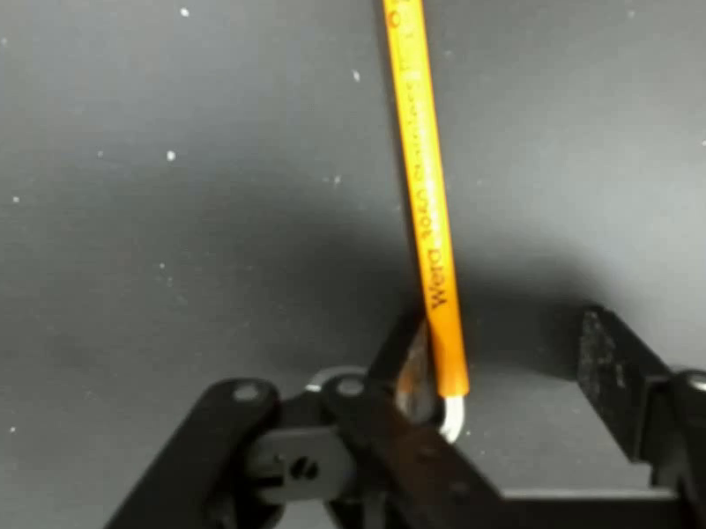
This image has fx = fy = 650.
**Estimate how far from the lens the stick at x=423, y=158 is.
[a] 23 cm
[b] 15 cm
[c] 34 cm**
[b]

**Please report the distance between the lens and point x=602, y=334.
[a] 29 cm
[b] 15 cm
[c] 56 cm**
[b]

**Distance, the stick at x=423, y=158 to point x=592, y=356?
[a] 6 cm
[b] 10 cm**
[a]

